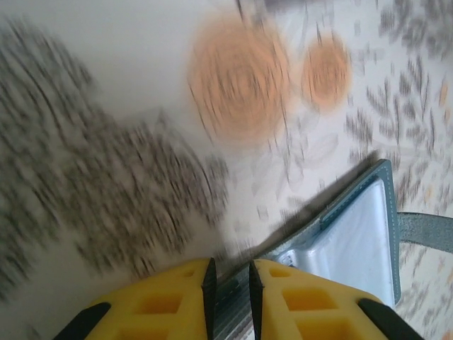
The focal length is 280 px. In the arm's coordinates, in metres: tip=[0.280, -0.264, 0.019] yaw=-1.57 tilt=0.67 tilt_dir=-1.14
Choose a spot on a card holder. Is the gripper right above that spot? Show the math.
Card holder: pixel (354, 244)
Where the gripper would land: (224, 264)
Gap right in the image ≈ 0.068 m
Gap up in the image ≈ -0.008 m (measured in the arm's xy plane; from this camera angle, the point appears above the landing spot)
Image right, in the arm's axes = (cos(yaw), sin(yaw)) = (cos(-1.57), sin(-1.57)) = (0.001, -1.000)
Image up, in the arm's axes = (-sin(yaw), cos(yaw)) = (1.000, 0.001)
Move = gap right × image right + gap up × image up = 0.068 × (0.001, -1.000) + (-0.008) × (1.000, 0.001) = (-0.008, -0.068) m
Goal = tip + move = (0.280, -0.264) + (-0.008, -0.068) = (0.272, -0.332) m
Distance to move = √((-0.008)² + (-0.068)²) = 0.068 m
Lined up (within 0.02 m)? 0.068 ≥ 0.02, so no
